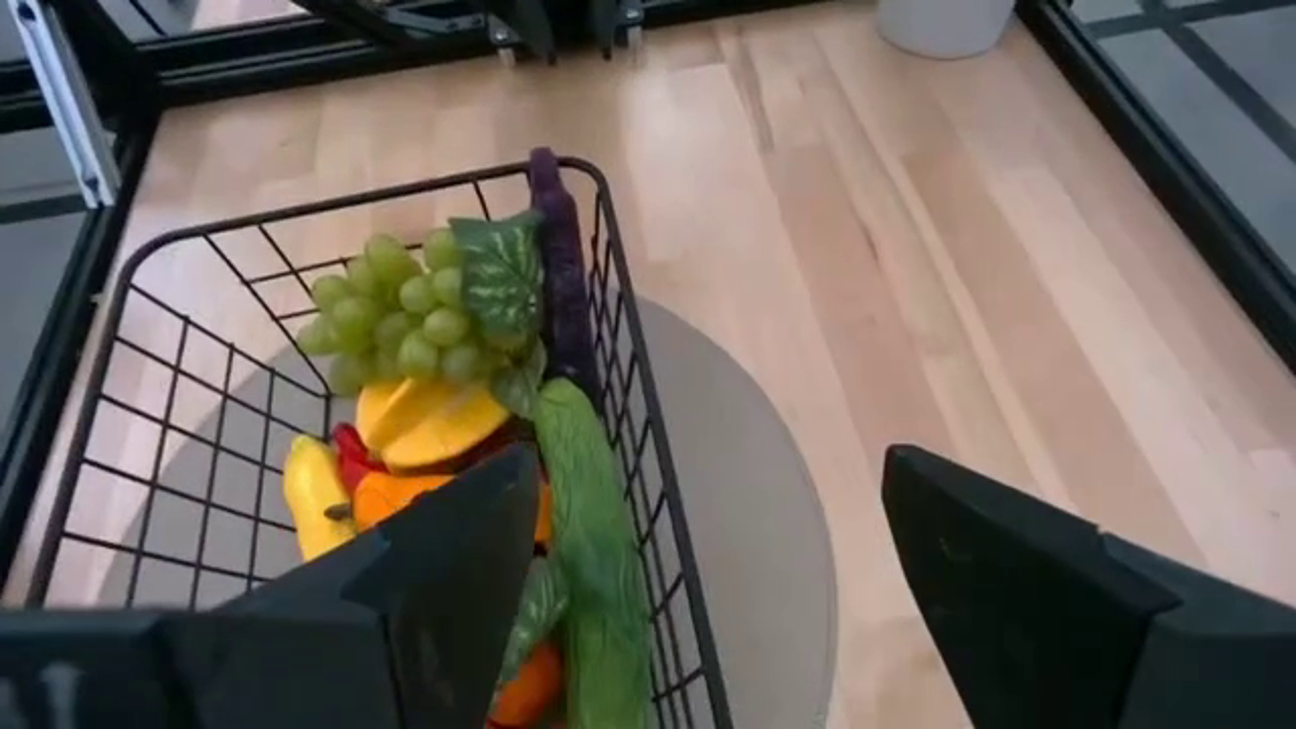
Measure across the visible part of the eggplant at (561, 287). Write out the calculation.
Real span ≈ 10.6 cm
Endpoints: (544, 149), (573, 378)
Apparent span = √((573 - 544)² + (378 - 149)²) = 231 px
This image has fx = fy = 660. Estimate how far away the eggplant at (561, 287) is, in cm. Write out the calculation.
Depth = focal length · real span / apparent span = 660 · 10.6 / 231 = 30.3 cm
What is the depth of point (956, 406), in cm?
36.3
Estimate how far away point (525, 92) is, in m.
0.522
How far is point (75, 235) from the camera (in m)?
0.474
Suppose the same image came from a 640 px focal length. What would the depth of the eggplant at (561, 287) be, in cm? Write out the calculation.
Depth = focal length · real span / apparent span = 640 · 10.6 / 231 = 29.4 cm
